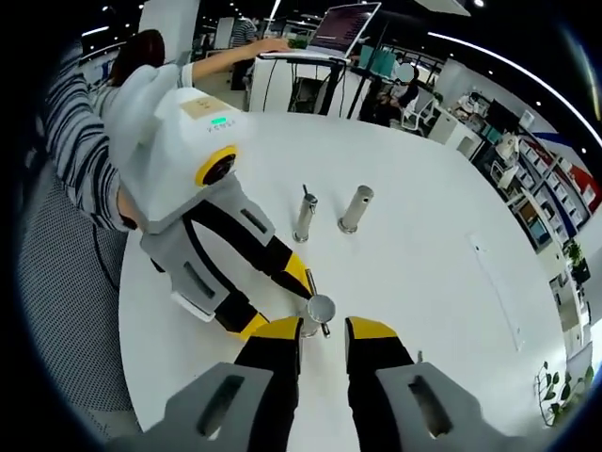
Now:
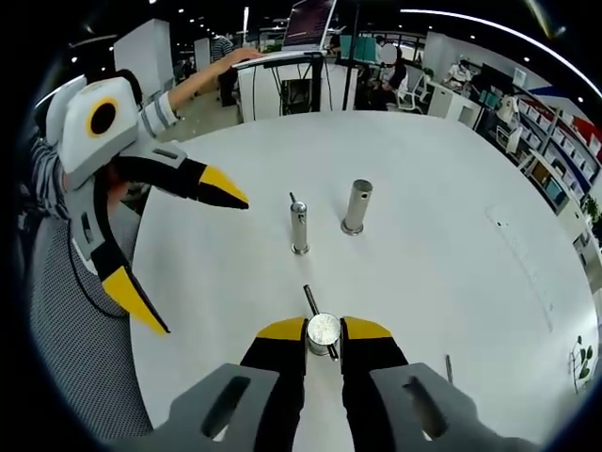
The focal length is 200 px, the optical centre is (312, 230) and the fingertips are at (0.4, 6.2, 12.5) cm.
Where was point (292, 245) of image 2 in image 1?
[293, 232]
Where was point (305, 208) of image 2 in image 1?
[316, 200]
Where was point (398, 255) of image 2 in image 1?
[385, 257]
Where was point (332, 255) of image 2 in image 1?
[328, 247]
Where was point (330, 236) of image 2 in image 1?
[327, 230]
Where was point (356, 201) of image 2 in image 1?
[357, 203]
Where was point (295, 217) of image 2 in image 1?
[306, 207]
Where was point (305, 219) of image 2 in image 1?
[314, 210]
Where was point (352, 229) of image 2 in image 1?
[347, 227]
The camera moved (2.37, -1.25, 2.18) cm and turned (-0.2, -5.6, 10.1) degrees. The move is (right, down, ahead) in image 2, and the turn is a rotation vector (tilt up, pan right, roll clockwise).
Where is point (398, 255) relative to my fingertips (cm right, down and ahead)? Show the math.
In image 1: (385, 257)
Lens distortion: too large to triangulate
Depth ~ 21.0 cm
Right of the camera ~ 9.7 cm
Down from the camera ~ 2.9 cm
Offset = (right, down, depth) - fingertips = (9.7, 2.9, 21.0) - (0.4, 6.2, 12.5) = (9.3, -3.3, 8.5) cm
Would closing now pinch that exact spot? no
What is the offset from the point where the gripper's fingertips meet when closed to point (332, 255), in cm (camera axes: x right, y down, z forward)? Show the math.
In image 1: (328, 247)
Lens distortion: small
With the camera's turn undone = (328, 247) rotated by (0.2, 5.6, -10.1) degrees = (351, 242)
Parallax in x = 351 - 332 = 19 px
Pixels from centre = 351 - 312 = 39 px
Depth = (focal length * move right - pixels from centre * move ahead) / parallax = (200 * 2.37 - 39 * 2.18) / 19 = (474 - 85.02) / 19 = 388.98 / 19 = 20.5 cm
Right of the camera = (x - centre x) * depth / focal length = (332 - 312) * 20.5 / 200 = 2.0 cm
Down from the camera = (y - centre y) * depth / focal length = (255 - 230) * 20.5 / 200 = 2.6 cm
Offset = (right, down, depth) - fingertips = (2.0, 2.6, 20.5) - (0.4, 6.2, 12.5) = (1.6, -3.6, 8.0) cm
Would closing now pinch that exact spot? no
